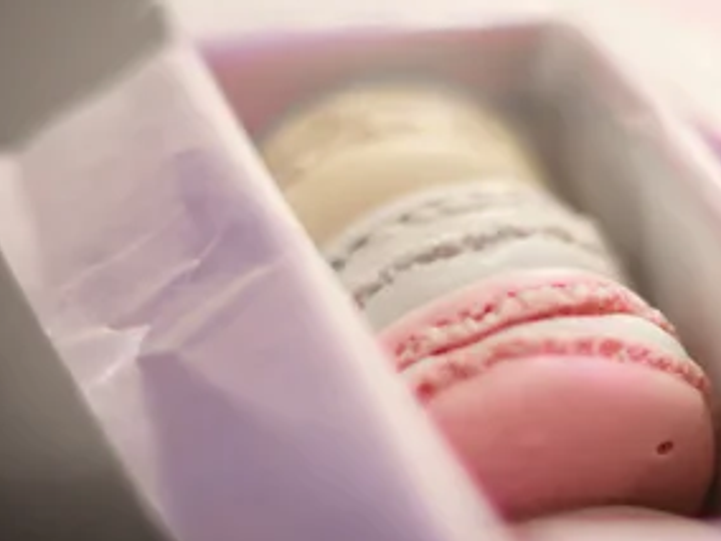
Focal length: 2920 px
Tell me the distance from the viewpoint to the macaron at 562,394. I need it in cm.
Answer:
Its depth is about 42.1 cm.
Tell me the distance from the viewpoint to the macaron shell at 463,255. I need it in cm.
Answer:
Its depth is about 44.4 cm.
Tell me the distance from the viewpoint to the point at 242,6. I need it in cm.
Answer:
Its depth is about 51.5 cm.
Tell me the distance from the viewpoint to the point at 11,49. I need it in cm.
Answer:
Its depth is about 64.4 cm.
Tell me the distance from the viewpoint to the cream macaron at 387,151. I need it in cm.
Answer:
Its depth is about 47.7 cm.
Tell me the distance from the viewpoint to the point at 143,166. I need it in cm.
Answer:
Its depth is about 46.4 cm.
